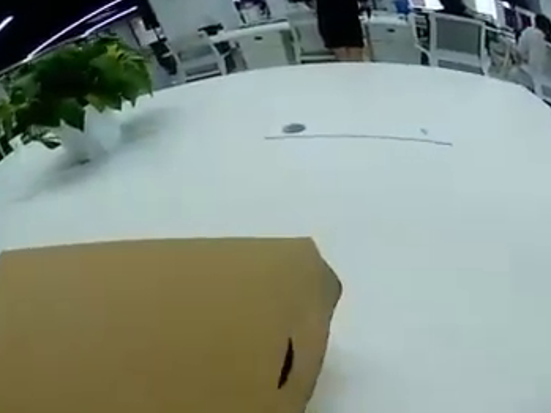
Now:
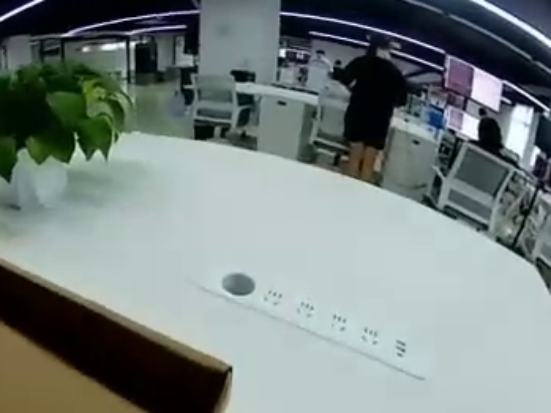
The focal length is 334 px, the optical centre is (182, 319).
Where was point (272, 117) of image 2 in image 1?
[255, 54]
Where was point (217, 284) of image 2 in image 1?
[278, 132]
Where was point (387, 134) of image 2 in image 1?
[363, 34]
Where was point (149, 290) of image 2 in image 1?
[233, 150]
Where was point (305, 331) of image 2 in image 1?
[354, 137]
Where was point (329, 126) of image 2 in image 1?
[309, 44]
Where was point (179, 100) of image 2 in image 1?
[162, 72]
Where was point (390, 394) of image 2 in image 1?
[430, 152]
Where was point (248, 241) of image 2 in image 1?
[287, 111]
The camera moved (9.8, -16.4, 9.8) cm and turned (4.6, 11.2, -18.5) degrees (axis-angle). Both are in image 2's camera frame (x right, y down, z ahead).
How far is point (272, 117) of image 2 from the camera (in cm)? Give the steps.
Same point in image 1: (255, 54)
Lens distortion: too large to triangulate
Estimated depth ≈ 244.7 cm
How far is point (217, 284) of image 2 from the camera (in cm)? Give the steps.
Same point in image 1: (278, 132)
Lens distortion: too large to triangulate
Estimated depth ≈ 40.4 cm
